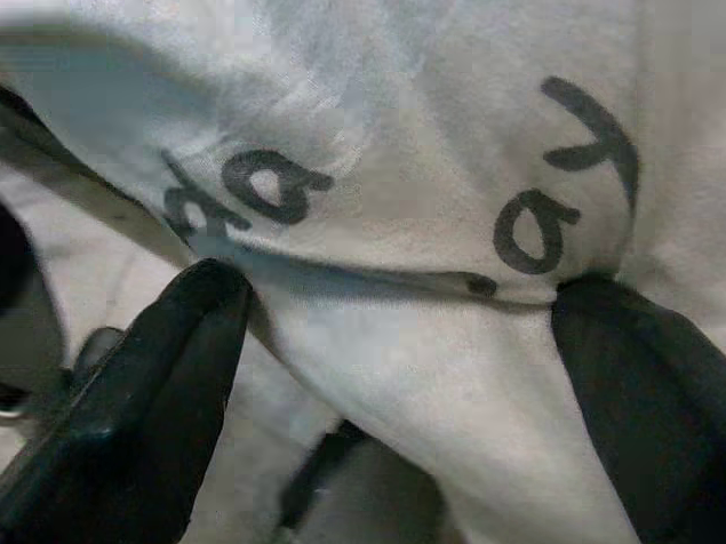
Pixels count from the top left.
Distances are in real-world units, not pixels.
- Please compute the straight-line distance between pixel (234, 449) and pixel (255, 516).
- Close to 0.080m.
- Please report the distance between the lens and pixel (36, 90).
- Maybe 0.085m.
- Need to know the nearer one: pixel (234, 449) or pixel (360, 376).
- Pixel (360, 376) is nearer the lens.
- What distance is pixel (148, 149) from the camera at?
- I'd estimate 0.087m.
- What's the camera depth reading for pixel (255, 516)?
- Its depth is about 0.558m.
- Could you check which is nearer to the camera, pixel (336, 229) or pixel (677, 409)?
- Pixel (677, 409) is closer.
